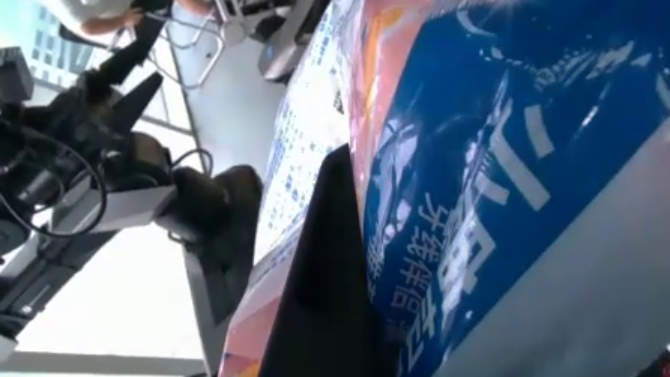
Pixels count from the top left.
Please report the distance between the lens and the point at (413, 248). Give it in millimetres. Approximately 72 mm.
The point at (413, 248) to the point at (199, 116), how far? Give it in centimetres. Approximately 319.4 cm.
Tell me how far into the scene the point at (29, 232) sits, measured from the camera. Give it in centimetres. Approximately 54.2 cm.
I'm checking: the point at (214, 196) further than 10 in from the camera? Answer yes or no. Yes.
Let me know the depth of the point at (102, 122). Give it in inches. Approximately 19.6 in.
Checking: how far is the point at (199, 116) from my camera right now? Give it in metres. Approximately 3.108 m.
